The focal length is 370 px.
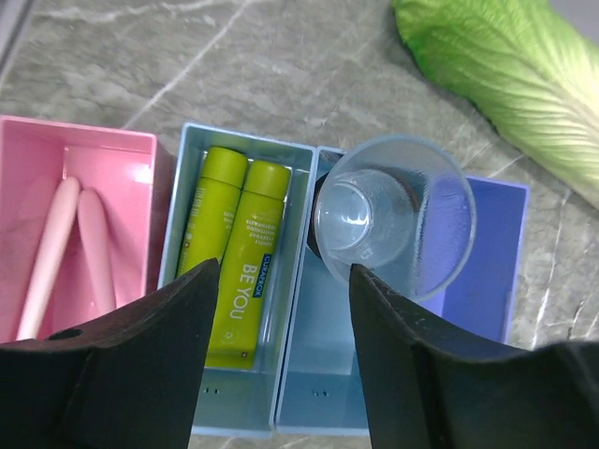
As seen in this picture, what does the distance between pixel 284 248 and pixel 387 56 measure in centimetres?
17.5

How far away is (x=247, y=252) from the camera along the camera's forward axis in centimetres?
24.6

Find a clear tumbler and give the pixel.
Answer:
[393,215]

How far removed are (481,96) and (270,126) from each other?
157mm

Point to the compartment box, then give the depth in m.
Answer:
[234, 407], 0.224 m

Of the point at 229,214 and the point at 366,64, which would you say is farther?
the point at 366,64

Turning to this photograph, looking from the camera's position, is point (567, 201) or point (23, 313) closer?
point (23, 313)

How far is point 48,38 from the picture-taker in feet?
0.80

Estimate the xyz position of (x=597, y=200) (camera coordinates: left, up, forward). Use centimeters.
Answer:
(-25.0, 2.2, 30.2)

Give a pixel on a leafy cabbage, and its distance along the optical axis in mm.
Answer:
(505, 75), 243 mm

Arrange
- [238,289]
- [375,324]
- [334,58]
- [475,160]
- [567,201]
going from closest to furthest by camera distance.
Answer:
[375,324]
[238,289]
[334,58]
[475,160]
[567,201]

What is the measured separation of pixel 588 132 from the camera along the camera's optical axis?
0.26 m

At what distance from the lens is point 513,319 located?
32.7 centimetres

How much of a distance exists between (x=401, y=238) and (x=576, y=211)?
0.23 metres

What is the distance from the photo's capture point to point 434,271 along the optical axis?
7.58 inches

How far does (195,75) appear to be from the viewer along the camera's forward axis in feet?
0.86

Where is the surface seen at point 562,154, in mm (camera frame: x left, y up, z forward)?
(-199, 54, 273)

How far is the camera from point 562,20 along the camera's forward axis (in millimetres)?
237

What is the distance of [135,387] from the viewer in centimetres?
7.5

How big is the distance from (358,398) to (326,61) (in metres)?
0.25
